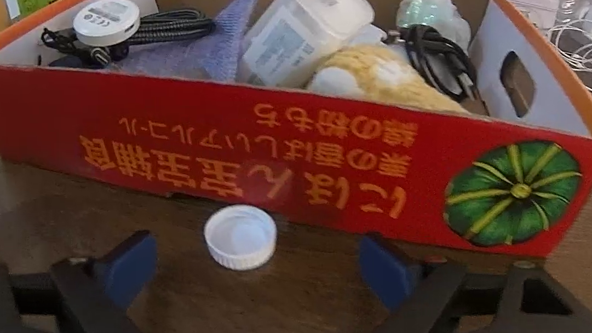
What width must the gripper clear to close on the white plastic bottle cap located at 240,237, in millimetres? around 31 mm
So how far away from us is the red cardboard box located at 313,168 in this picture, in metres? around 0.159 m
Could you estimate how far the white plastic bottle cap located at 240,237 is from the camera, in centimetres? around 16.8 cm
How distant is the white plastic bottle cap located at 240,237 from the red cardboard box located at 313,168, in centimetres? around 4.2 cm
